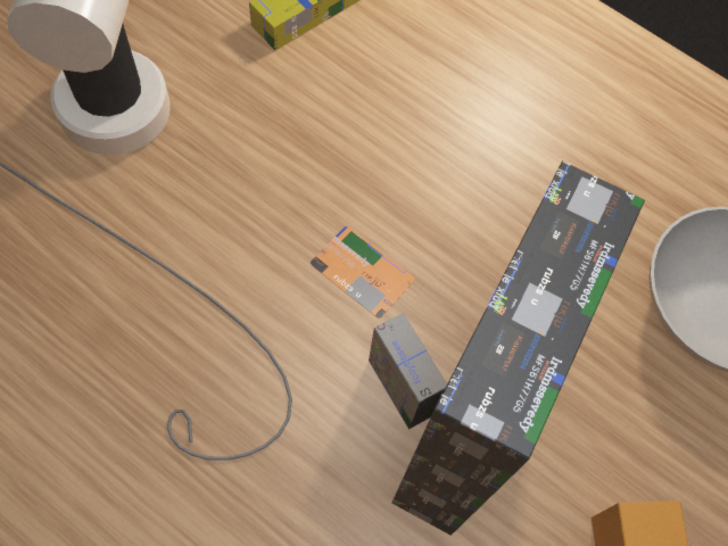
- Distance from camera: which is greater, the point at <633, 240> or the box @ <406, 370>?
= point at <633, 240>
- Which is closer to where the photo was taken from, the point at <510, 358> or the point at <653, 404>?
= point at <510, 358>
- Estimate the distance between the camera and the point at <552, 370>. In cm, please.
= 45.8
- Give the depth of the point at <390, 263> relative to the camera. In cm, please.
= 79.8
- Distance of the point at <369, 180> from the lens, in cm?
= 83.6
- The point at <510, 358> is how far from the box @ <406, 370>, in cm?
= 21.5
